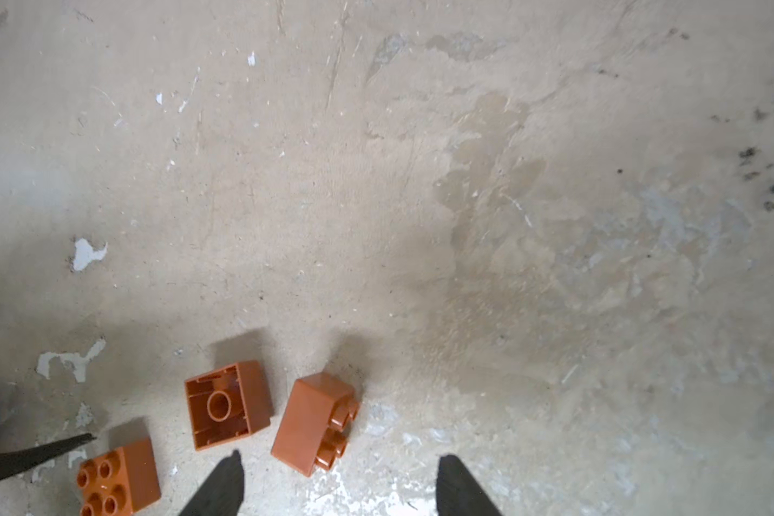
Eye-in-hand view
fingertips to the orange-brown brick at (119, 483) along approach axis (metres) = 0.06
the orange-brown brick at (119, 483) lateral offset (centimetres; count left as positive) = +11
